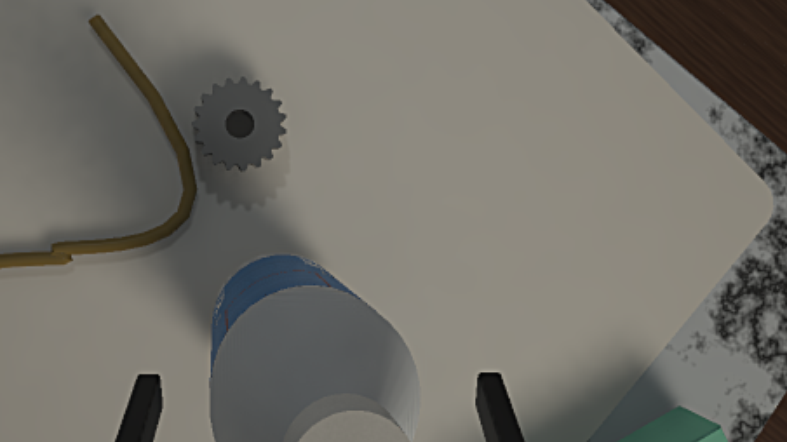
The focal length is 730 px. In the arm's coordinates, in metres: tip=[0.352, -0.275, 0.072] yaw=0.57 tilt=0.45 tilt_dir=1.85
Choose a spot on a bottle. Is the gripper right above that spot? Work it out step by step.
Bottle: pixel (300, 368)
Spot straight below the gripper: (302, 356)
Error right in the image ≈ -0.001 m
Error up in the image ≈ -0.002 m
Image right, in the arm's axes = (cos(yaw), sin(yaw)) = (cos(0.57), sin(0.57)) = (0.842, 0.540)
Image up, in the arm's axes = (-sin(yaw), cos(yaw)) = (-0.540, 0.842)
Move = error right × image right + error up × image up = -0.001 × (0.842, 0.540) + (-0.002) × (-0.540, 0.842) = (0.000, -0.002) m
Target = tip + move = (0.352, -0.275) + (0.000, -0.002) = (0.352, -0.277) m
Length of the move = √(0.000² + (-0.002)²) = 0.002 m
Lined up (within 0.02 m)? 0.002 < 0.02, so yes
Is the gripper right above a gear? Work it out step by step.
Gear: pixel (239, 103)
Spot straight below the gripper: (302, 356)
Error right in the image ≈ -0.013 m
Error up in the image ≈ 0.082 m
Image right, in the arm's axes = (cos(yaw), sin(yaw)) = (cos(0.57), sin(0.57)) = (0.842, 0.540)
Image up, in the arm's axes = (-sin(yaw), cos(yaw)) = (-0.540, 0.842)
Move = error right × image right + error up × image up = -0.013 × (0.842, 0.540) + 0.082 × (-0.540, 0.842) = (-0.055, 0.062) m
Target = tip + move = (0.352, -0.275) + (-0.055, 0.062) = (0.297, -0.213) m
Length of the move = √((-0.055)² + 0.062²) = 0.083 m
Lined up (within 0.02 m)? 0.083 ≥ 0.02, so no
